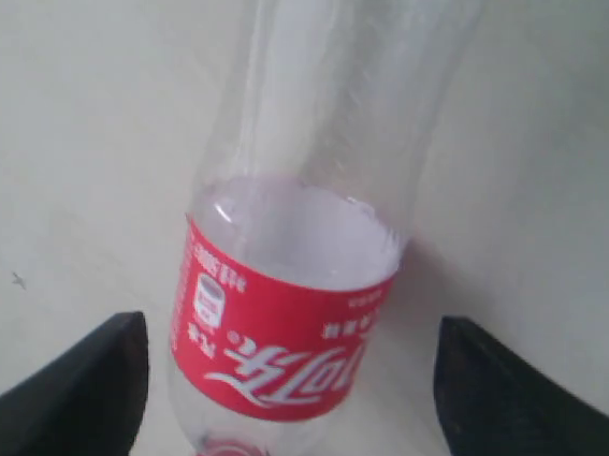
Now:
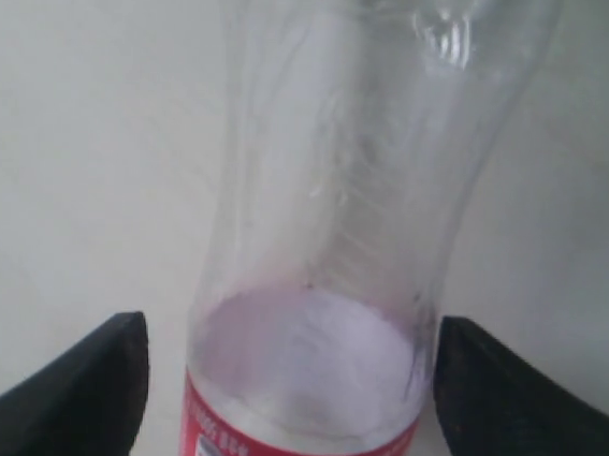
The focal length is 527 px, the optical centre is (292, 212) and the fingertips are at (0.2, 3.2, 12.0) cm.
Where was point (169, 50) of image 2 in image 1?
out of view
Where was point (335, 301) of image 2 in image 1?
[328, 196]
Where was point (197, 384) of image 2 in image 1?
[200, 227]
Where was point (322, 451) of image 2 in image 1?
[310, 284]
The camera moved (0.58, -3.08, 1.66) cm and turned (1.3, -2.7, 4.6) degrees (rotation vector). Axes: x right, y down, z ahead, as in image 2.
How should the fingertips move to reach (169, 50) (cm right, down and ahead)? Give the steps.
Match in image 1: out of view, so can't triangulate
Estimated depth ~ 15.8 cm
Right of the camera = (x - centre x) * depth / focal length = (169 - 292) * 15.8 / 527 = -3.7 cm
Down from the camera = (y - centre y) * depth / focal length = (50 - 212) * 15.8 / 527 = -4.9 cm
Offset = (right, down, depth) - fingertips = (-3.7, -4.9, 15.8) - (0.2, 3.2, 12.0) = (-3.9, -8.1, 3.8) cm
Between the fingers? no
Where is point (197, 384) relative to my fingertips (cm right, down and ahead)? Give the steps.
Match in image 1: (200, 227)
Lens distortion: small
Without the rotation = (200, 227) rotated by (-1.3, 2.7, -4.6) degrees = (227, 245)
Disparity in y = 245 - 384 = -139 px
Pixels from centre = 245 - 212 = 33 px
Depth = (focal length * move down - pixels from centre * move ahead) / disparity = (527 * (-3.08) - 33 * 1.66) / (-139) = (-1623.16 - 54.78) / (-139) = -1677.94 / (-139) = 12.1 cm
Right of the camera = (x - centre x) * depth / focal length = (197 - 292) * 12.1 / 527 = -2.2 cm
Down from the camera = (y - centre y) * depth / focal length = (384 - 212) * 12.1 / 527 = 3.9 cm
Offset = (right, down, depth) - fingertips = (-2.2, 3.9, 12.1) - (0.2, 3.2, 12.0) = (-2.4, 0.7, 0.1) cm
Between the fingers? maybe
